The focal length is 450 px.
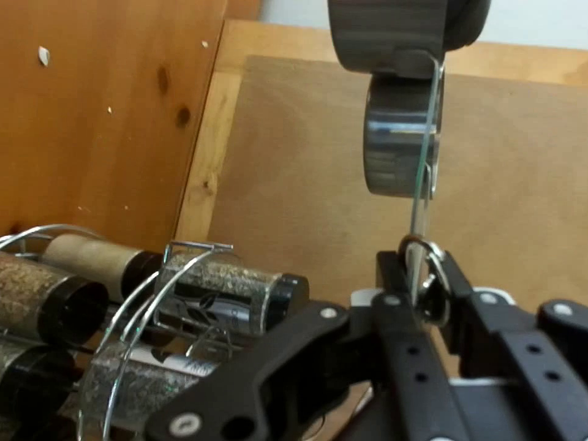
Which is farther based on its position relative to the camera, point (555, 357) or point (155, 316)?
point (155, 316)

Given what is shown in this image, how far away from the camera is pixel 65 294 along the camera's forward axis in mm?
284

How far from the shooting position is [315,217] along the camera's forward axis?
0.519 metres

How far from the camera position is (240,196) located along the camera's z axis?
1.794 ft

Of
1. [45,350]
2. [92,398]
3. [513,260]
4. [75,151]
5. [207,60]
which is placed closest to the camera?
[92,398]

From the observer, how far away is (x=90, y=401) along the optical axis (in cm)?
24.3

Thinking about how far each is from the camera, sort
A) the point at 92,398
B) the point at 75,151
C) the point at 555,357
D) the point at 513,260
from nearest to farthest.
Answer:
the point at 555,357
the point at 92,398
the point at 75,151
the point at 513,260

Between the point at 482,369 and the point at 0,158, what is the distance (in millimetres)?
346

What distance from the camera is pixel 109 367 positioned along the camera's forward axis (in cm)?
24.5

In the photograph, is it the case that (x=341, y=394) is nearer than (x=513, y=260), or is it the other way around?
(x=341, y=394)

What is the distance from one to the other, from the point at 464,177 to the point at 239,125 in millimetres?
274

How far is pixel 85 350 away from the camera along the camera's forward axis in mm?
300

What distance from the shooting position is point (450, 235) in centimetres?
48.6

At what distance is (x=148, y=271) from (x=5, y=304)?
88mm

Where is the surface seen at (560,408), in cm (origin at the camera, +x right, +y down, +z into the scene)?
(4.6, 3.2, 7.3)

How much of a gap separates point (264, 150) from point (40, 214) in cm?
25.0

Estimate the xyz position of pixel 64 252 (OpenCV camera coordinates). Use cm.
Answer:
(-17.1, 2.4, 35.5)

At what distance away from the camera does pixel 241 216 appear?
1.784ft

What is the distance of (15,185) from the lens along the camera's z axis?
13.69 inches

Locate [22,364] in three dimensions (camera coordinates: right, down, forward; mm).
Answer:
(-154, 83, 272)

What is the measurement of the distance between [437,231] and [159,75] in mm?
339

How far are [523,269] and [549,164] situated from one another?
0.387 feet

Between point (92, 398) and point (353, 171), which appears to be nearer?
point (92, 398)
